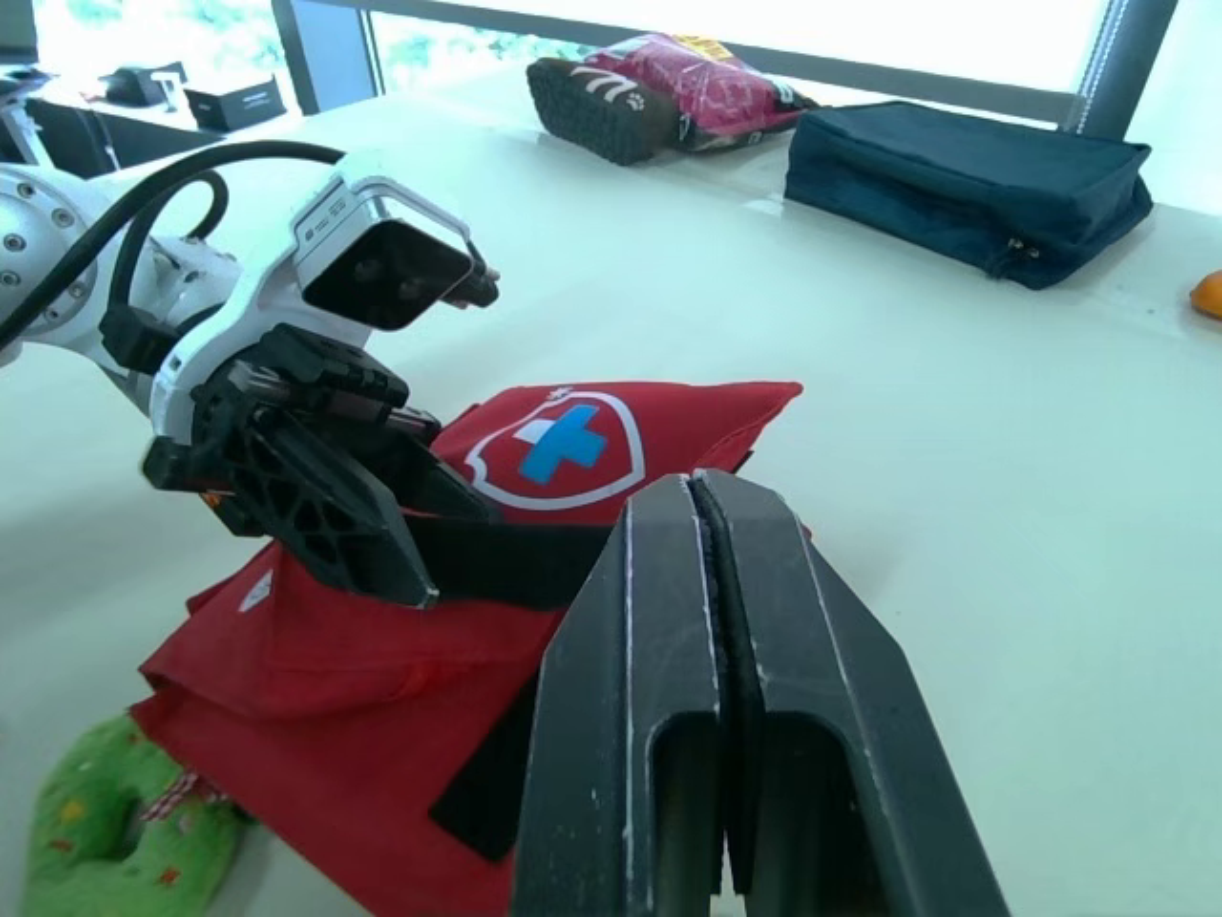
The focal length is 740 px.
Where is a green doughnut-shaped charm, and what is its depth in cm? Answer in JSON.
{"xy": [100, 860], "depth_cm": 22.8}
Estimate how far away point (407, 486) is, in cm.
25.3
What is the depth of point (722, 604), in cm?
7.0
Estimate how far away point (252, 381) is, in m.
0.22
